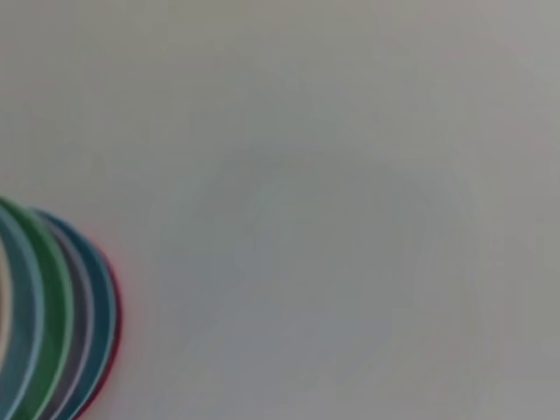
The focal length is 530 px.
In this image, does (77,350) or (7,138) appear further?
(7,138)

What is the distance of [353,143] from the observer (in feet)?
1.548

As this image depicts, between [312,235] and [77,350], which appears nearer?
[77,350]

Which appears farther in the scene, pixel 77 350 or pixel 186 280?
pixel 186 280

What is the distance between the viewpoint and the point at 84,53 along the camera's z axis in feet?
1.700

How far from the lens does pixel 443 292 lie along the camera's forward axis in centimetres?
42.9

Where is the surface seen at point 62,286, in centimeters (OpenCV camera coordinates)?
(-14.1, 4.8, 33.7)

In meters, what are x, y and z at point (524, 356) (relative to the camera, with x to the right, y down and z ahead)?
(0.182, 0.111, 0.409)

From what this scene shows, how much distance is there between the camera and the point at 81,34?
1.718 ft

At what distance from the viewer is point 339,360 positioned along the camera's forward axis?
0.423 metres

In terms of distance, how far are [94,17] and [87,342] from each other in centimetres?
32.7

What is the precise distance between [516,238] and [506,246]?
11 mm

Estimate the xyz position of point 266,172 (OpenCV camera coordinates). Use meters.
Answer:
(-0.017, -0.034, 0.473)

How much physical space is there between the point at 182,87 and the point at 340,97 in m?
0.149

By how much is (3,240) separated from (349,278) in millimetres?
257

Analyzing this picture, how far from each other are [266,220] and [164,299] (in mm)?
110

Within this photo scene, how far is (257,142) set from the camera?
1.575ft

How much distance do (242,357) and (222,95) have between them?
236 millimetres

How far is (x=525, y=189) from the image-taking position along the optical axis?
1.447ft

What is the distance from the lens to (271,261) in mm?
451

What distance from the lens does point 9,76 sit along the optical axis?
518mm
